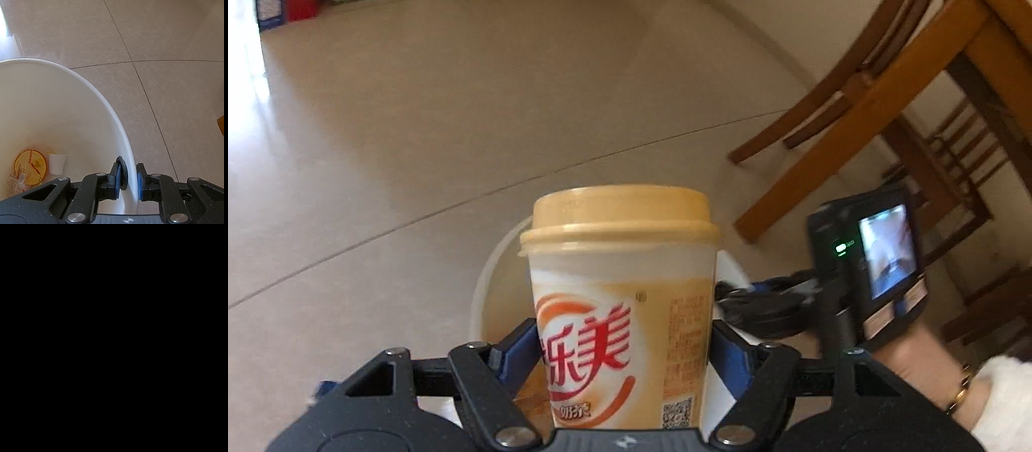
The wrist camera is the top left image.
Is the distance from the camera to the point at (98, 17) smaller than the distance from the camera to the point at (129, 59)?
nope
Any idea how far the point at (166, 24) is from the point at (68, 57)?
0.477 metres
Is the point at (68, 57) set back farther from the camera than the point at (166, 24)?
nope
